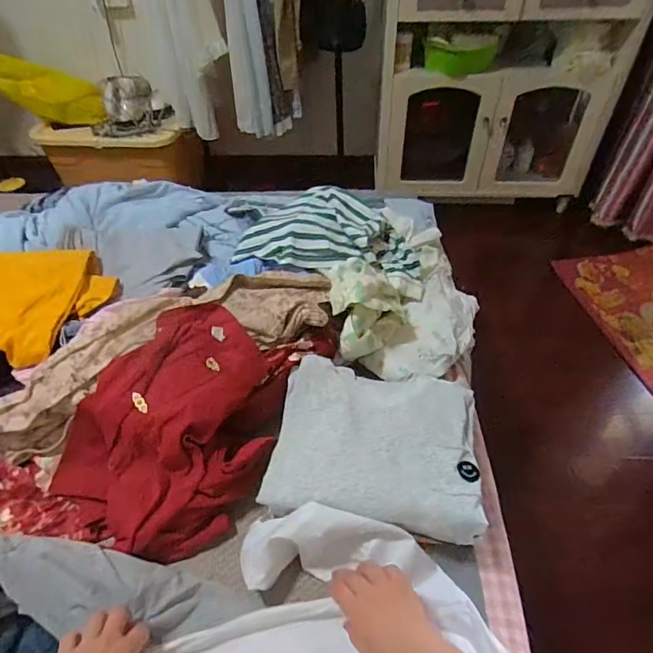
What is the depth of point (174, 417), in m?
0.582
